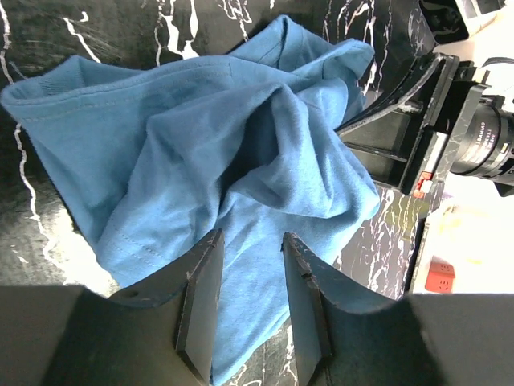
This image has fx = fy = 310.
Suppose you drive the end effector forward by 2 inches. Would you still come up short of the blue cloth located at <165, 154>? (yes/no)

No.

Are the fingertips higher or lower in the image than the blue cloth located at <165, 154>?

Lower.

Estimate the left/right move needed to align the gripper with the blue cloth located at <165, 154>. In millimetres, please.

Left 47 millimetres.

